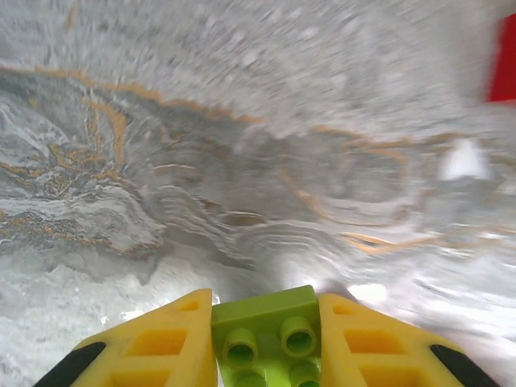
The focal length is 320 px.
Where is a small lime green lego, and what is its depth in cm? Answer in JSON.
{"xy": [266, 336], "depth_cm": 8.0}
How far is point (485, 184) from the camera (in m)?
0.13
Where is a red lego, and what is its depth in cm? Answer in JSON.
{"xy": [502, 90], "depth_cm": 12.5}
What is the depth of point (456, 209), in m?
0.13
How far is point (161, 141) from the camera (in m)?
0.11
